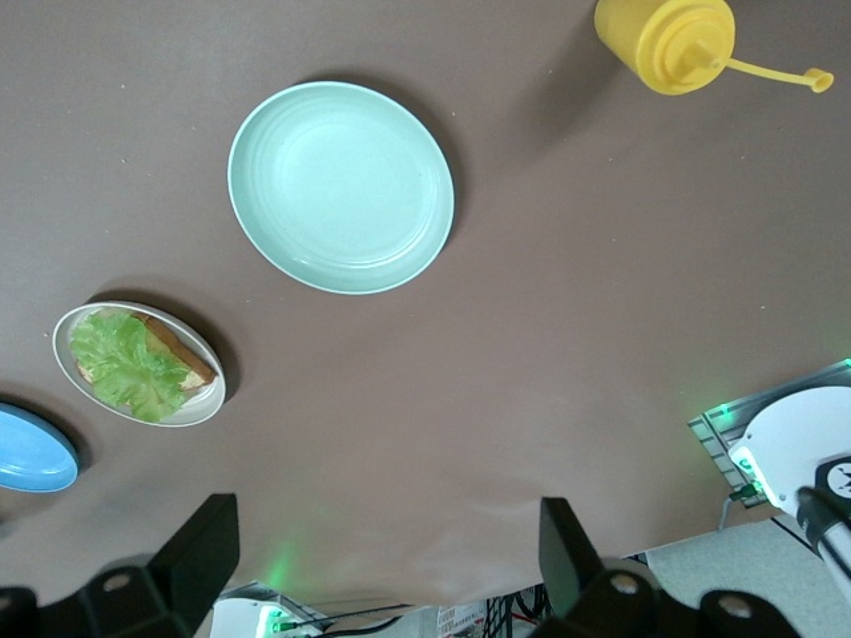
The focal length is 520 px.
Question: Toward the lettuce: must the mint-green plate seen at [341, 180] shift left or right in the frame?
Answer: left

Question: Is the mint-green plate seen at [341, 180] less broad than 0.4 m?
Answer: yes

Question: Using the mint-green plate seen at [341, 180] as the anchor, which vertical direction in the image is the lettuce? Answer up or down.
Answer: down

